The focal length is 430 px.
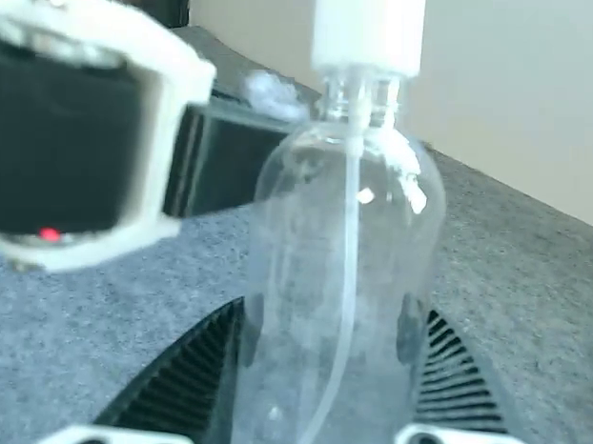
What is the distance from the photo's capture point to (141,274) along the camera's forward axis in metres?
0.265

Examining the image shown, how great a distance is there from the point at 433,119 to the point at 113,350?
38.7cm

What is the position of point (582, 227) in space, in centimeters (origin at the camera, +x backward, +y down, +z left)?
(-38.9, 0.5, -26.2)

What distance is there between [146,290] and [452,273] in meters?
0.208

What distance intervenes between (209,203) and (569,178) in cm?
40.1

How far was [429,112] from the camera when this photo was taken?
0.466 metres

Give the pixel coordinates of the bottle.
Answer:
(341,279)

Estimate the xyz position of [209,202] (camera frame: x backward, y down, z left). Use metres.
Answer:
(-0.104, -0.005, 0.021)

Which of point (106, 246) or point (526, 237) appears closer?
point (106, 246)

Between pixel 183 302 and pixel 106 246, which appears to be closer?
pixel 106 246

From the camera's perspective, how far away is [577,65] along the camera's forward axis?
0.362 m

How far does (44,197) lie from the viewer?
0.077 m

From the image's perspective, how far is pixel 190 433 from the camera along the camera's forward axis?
4.15 inches

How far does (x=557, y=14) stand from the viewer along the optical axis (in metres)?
0.358

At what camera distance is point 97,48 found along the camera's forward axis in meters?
0.074

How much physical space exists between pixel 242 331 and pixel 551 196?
0.384 meters

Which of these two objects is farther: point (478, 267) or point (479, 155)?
point (479, 155)

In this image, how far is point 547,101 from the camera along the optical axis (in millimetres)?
386
